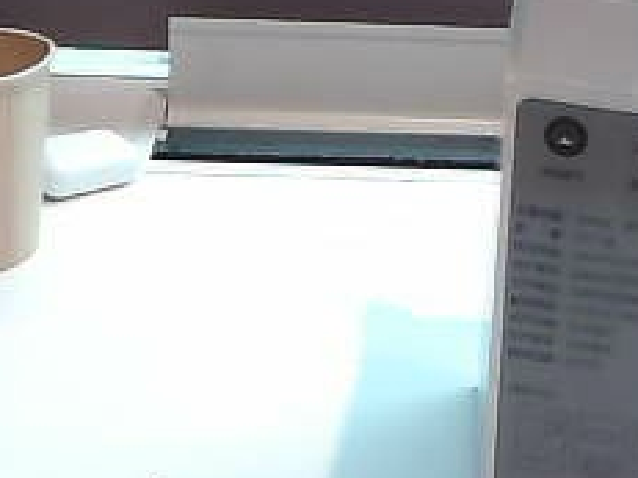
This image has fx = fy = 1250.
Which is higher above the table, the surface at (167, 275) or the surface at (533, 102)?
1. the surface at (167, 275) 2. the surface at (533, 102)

2

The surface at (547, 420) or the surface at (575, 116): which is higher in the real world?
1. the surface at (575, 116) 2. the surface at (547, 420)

1

